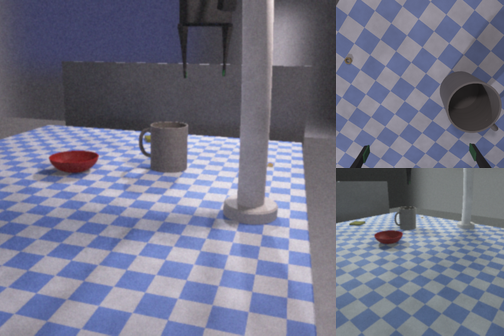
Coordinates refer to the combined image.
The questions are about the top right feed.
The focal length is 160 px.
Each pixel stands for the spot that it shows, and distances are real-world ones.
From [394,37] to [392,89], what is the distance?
0.359 feet

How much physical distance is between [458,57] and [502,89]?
4.64 inches

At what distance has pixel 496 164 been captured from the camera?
38.8cm

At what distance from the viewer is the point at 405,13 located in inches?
12.35

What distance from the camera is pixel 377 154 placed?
1.270ft

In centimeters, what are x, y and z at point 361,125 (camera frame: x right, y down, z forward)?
(-13.6, 9.6, 37.0)

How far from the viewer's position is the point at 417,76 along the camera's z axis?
34.2cm

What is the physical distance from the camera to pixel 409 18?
1.035 ft

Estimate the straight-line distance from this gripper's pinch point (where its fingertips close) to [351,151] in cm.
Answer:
30.8

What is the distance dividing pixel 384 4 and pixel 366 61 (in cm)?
11.8

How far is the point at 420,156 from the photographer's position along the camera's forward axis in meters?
0.386

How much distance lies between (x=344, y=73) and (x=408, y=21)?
17.5cm

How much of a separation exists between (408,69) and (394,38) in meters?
0.069

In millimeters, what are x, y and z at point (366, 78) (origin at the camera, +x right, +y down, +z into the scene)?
(-115, -12, 344)

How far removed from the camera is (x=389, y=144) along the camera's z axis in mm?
380

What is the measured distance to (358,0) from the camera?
0.309 metres

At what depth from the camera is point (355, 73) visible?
1.124ft

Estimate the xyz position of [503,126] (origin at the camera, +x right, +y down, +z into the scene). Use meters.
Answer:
(0.189, 0.096, 0.365)

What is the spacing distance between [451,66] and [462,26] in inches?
3.14
